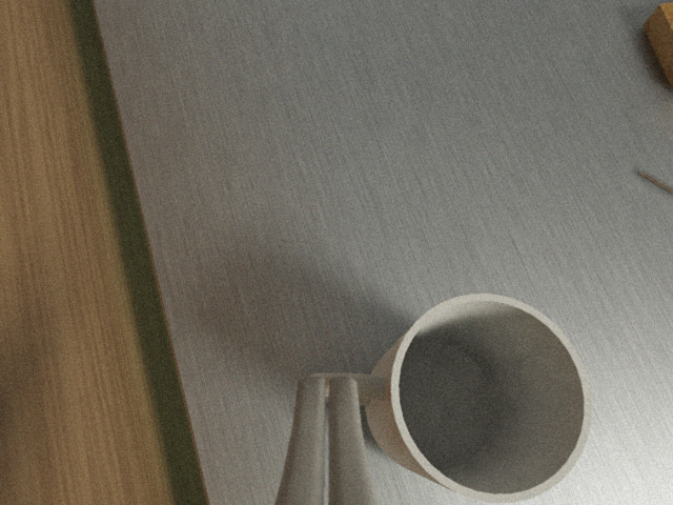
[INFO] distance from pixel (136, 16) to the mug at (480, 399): 36.4 centimeters
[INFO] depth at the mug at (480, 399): 30.5 centimeters
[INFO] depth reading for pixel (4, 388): 17.7 centimeters
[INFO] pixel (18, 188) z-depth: 23.5 centimeters
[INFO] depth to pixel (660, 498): 29.6 centimeters
